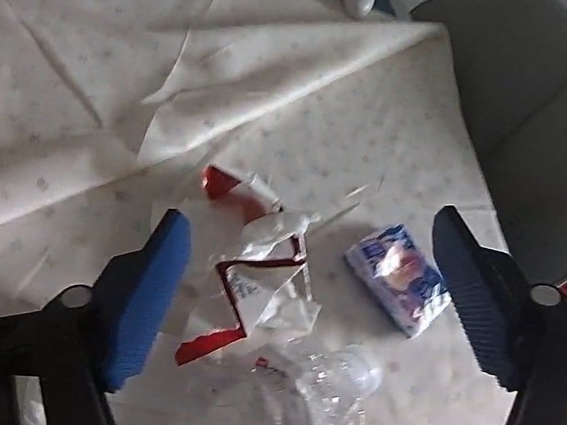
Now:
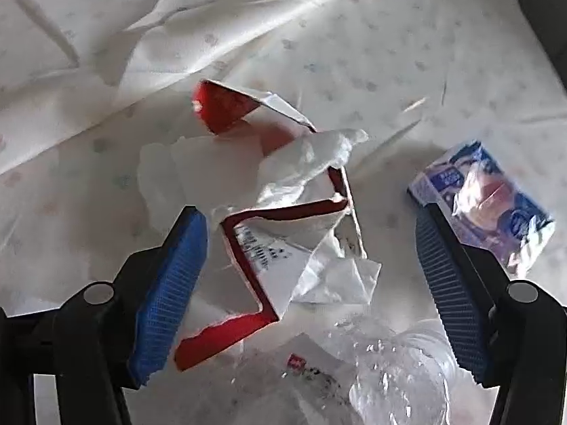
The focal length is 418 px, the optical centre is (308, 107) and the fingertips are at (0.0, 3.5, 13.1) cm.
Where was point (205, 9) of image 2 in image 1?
[203, 94]
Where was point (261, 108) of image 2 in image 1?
[242, 184]
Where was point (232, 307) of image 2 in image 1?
[218, 323]
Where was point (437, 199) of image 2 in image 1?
[365, 264]
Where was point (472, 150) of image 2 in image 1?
[395, 230]
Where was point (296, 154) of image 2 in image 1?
[270, 224]
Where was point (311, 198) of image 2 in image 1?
[277, 255]
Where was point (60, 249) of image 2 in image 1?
[87, 271]
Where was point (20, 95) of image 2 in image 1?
[56, 146]
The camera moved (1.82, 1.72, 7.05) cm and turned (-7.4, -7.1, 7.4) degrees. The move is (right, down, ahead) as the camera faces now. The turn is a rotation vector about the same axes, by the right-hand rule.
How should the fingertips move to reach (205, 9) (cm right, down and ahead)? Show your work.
Match in image 1: (203, 94)
Lens distortion: small
Corrected for the turn = (203, 94) rotated by (7.4, 7.1, -7.4) degrees = (252, 51)
Parallax in x = 252 - 205 = 47 px
Pixels from centre = 252 - 308 = -56 px
Depth = (focal length * move right - pixels from centre * move ahead) / parallax = (418 * 1.82 - (-56) * 7.05) / 47 = (760.76 - (-394.8)) / 47 = 1155.56 / 47 = 24.6 cm
Right of the camera ~ -6.3 cm
Down from the camera ~ -6.0 cm
Offset = (right, down, depth) - fingertips = (-6.3, -6.0, 24.6) - (0.0, 3.5, 13.1) = (-6.3, -9.5, 11.5) cm
Between the fingers? no
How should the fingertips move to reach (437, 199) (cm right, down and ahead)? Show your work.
Match in image 1: (365, 264)
Lens distortion: small
Corrected for the turn = (365, 264) rotated by (7.4, 7.1, -7.4) degrees = (432, 197)
Parallax in x = 432 - 437 = -5 px, too small to triangulate
Depth by eye ~ 17.8 cm
Right of the camera ~ 5.8 cm
Down from the camera ~ 4.1 cm
Offset = (right, down, depth) - fingertips = (5.8, 4.1, 17.8) - (0.0, 3.5, 13.1) = (5.8, 0.6, 4.7) cm
Between the fingers? no
